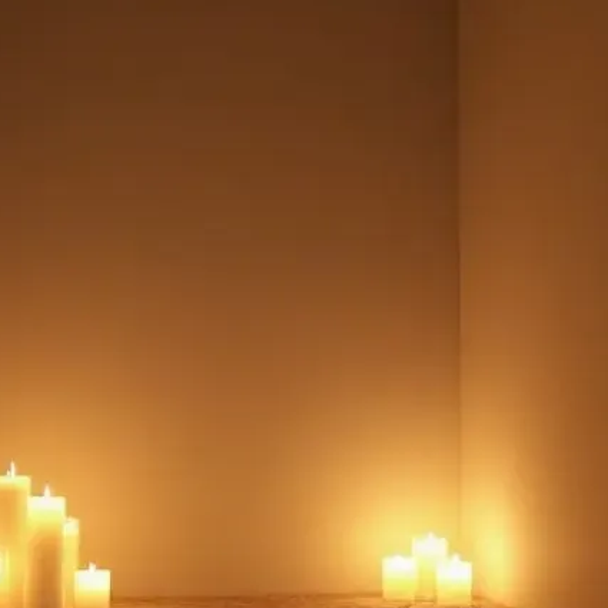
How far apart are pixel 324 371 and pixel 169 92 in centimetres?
83

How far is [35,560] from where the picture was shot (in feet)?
11.5

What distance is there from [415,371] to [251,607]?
2.58 feet

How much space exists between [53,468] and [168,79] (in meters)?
1.05

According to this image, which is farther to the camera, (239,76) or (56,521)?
(239,76)

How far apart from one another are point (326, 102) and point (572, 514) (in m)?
1.26

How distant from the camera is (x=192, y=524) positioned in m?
4.08

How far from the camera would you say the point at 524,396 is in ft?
13.0

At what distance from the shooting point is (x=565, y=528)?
3.71 m

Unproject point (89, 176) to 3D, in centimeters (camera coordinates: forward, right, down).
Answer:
(409, -55, -33)

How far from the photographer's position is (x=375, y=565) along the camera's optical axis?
4182 mm

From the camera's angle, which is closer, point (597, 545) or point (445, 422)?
point (597, 545)

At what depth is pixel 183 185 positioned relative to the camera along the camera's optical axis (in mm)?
4136

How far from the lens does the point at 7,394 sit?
4017 mm

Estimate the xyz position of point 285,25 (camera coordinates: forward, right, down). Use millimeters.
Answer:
(4212, -49, -736)

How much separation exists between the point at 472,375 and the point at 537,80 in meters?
0.80

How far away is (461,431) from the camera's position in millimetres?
4260

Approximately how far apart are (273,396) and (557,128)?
3.28ft

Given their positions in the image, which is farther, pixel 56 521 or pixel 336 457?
pixel 336 457

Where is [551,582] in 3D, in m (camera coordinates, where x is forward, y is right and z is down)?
(3.77, 0.56, 0.64)

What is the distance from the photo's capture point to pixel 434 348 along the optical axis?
168 inches
